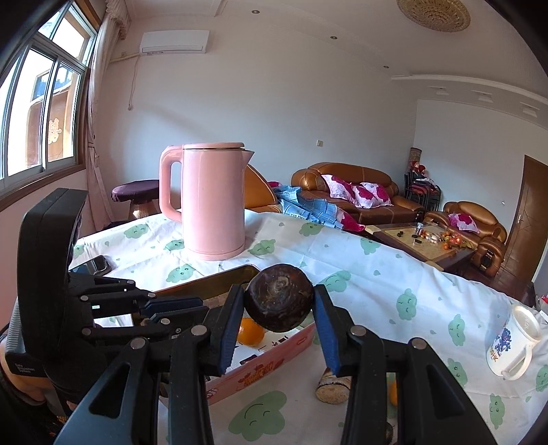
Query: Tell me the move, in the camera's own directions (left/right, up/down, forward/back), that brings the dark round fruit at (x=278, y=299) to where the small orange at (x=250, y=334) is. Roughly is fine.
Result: left 1 inch / down 3 inches / forward 5 inches
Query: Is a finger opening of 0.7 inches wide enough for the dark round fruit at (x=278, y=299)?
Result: no
